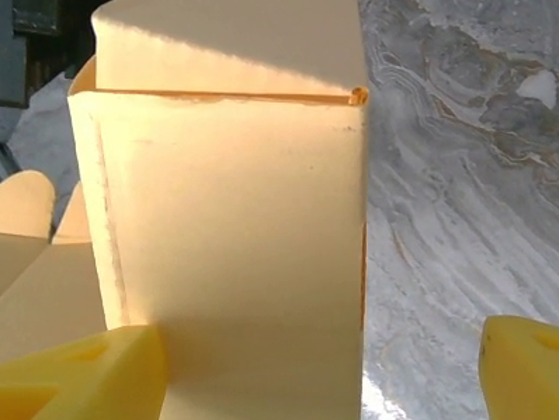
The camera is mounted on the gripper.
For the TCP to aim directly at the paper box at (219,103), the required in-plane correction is one centimetre to the left and four centimetres up.
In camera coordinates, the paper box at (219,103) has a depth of seven centimetres.
